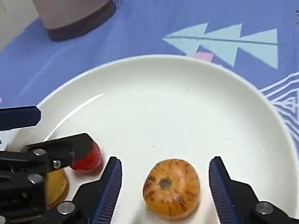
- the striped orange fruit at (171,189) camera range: 143 millimetres
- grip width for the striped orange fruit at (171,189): 38 millimetres
